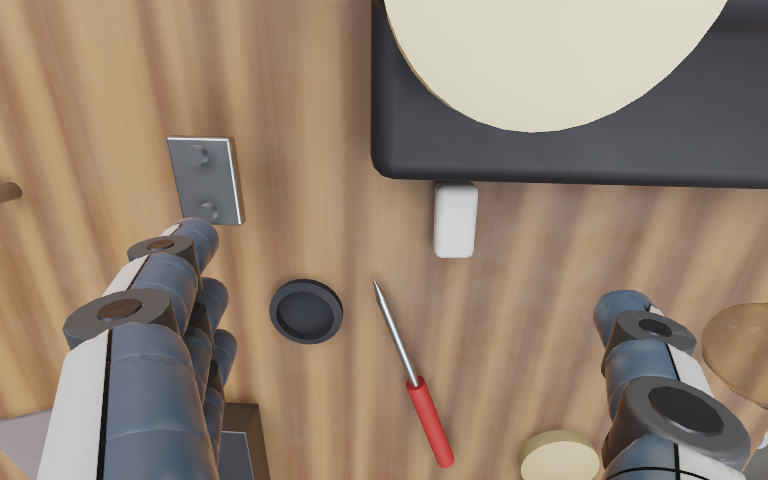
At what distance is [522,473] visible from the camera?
1.077 feet

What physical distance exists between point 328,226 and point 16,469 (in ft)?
1.42

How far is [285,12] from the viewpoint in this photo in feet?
0.67

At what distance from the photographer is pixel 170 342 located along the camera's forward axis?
66 mm

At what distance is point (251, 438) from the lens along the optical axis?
12.10 inches

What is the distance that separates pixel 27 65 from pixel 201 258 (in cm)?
22.5

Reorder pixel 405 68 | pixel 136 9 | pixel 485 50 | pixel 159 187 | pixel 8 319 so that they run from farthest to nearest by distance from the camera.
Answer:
pixel 8 319
pixel 159 187
pixel 136 9
pixel 405 68
pixel 485 50

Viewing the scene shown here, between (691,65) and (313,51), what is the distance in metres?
0.20

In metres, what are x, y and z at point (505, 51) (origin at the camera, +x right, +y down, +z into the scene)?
(0.037, -0.058, 0.111)

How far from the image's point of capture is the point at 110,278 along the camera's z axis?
277 millimetres

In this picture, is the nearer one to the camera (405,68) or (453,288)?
(405,68)

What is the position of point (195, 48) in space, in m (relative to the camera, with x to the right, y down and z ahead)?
(-0.111, -0.113, 0.213)

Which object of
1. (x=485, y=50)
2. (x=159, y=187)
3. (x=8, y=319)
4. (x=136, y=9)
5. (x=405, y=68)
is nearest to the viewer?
(x=485, y=50)

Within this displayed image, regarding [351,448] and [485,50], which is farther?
[351,448]

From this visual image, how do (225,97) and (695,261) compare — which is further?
(695,261)

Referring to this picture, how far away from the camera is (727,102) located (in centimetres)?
18.2

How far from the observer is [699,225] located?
0.24m

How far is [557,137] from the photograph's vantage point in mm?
191

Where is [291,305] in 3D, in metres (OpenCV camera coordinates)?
(-0.072, 0.051, 0.280)

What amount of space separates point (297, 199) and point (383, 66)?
4.15 inches

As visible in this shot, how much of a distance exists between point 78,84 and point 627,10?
0.939ft

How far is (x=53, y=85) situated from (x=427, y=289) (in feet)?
0.90

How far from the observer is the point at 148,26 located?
20.9cm
